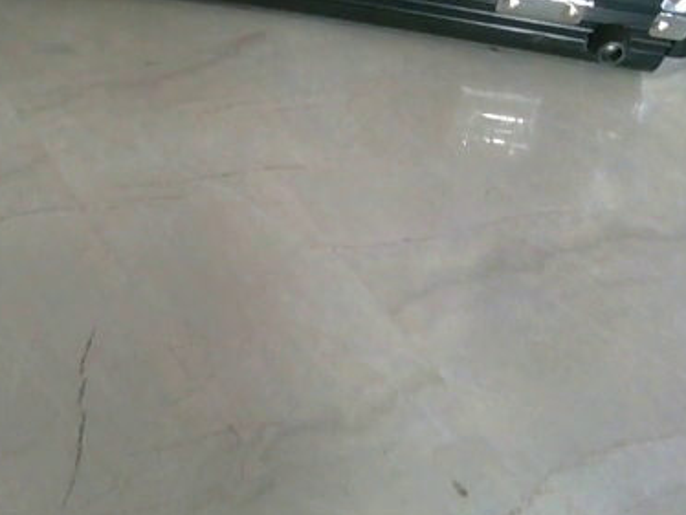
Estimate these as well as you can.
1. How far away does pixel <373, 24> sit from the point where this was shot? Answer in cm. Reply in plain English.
Pixel <373, 24> is at a depth of 28.2 cm.
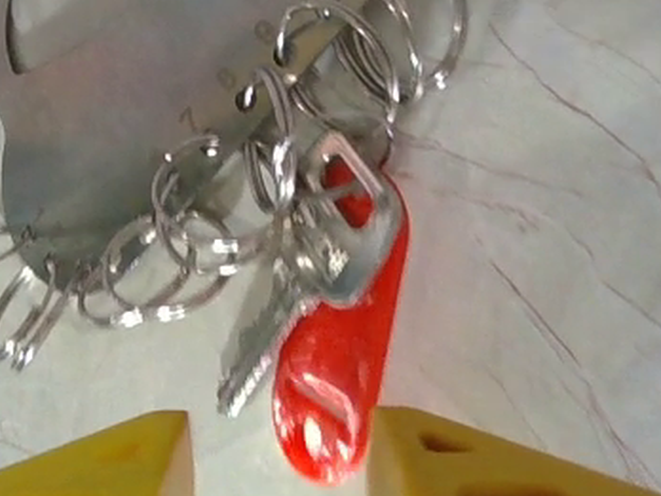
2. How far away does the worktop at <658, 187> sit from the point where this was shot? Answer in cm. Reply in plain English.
The worktop at <658, 187> is at a depth of 10.0 cm.
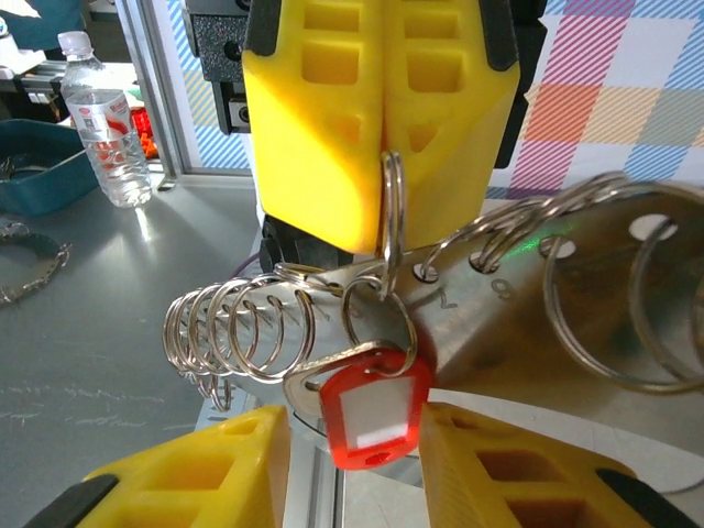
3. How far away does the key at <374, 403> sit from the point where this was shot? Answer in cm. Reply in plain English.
The key at <374, 403> is at a depth of 9.5 cm.
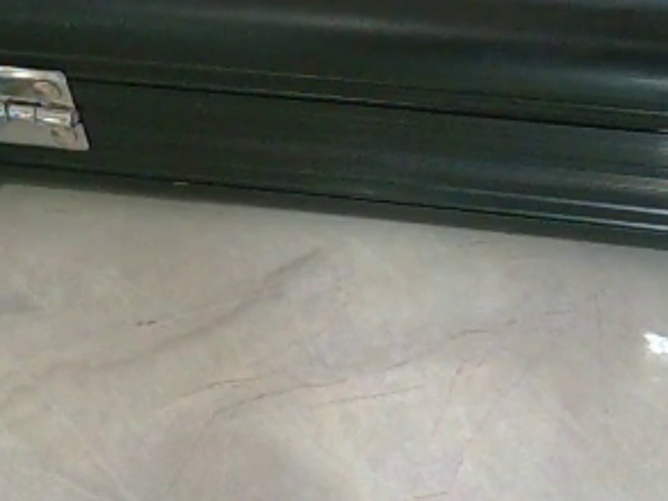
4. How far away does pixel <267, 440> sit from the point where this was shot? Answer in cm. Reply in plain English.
Pixel <267, 440> is at a depth of 18.7 cm.
